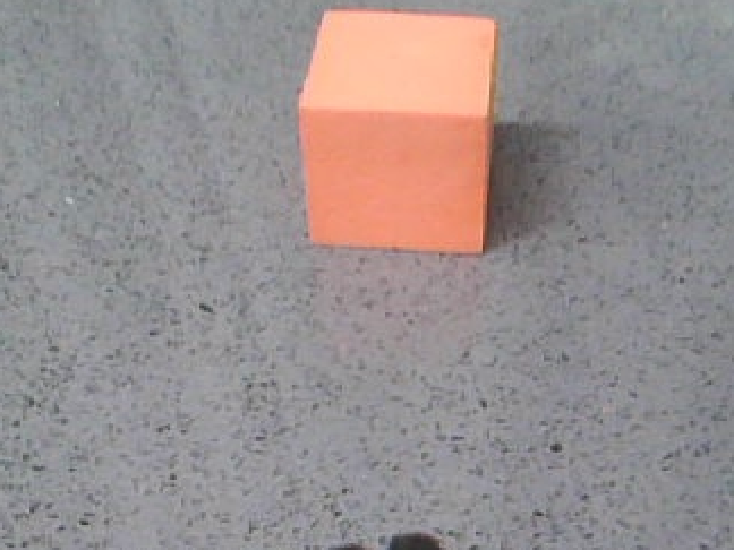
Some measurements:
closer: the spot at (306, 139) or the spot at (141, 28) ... spot at (306, 139)
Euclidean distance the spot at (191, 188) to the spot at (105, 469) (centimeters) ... 13.1
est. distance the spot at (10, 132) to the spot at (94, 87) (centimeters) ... 4.2
